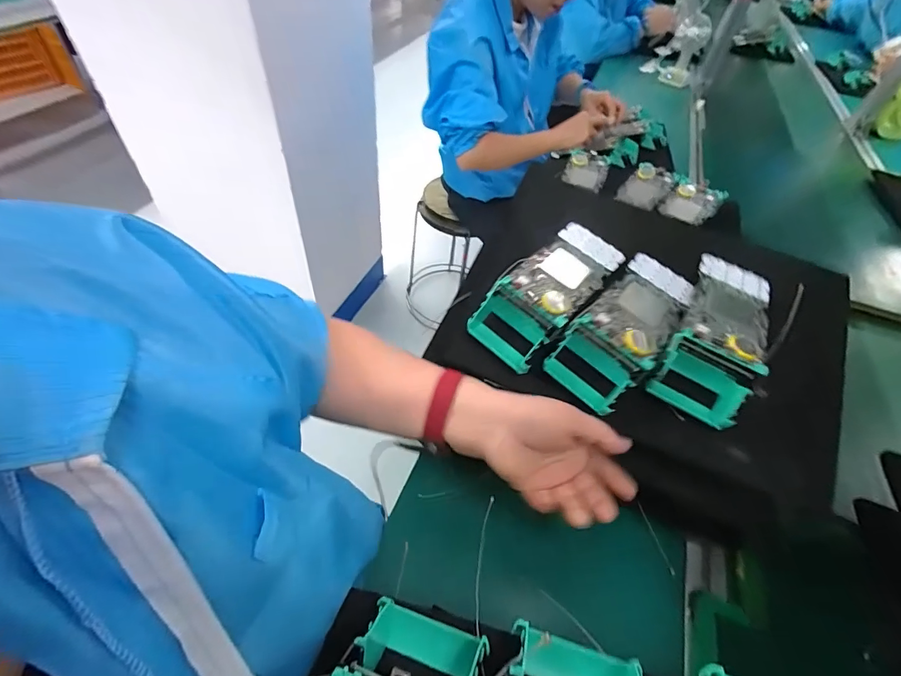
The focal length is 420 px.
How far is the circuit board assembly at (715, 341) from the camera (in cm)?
38.0
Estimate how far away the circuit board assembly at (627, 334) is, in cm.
39.5
